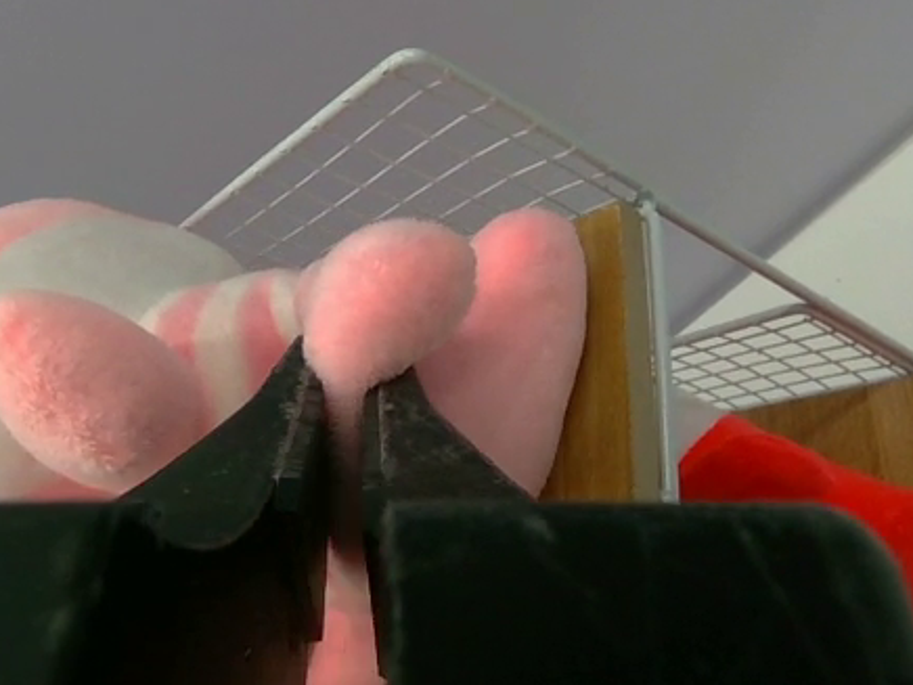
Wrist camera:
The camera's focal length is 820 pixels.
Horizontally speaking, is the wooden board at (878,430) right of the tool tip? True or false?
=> True.
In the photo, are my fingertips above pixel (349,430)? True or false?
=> True.
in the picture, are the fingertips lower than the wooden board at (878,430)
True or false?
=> False.
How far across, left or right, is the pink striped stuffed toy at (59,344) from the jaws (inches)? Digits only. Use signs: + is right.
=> -1.8
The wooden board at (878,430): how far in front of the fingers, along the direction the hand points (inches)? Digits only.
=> 2.0
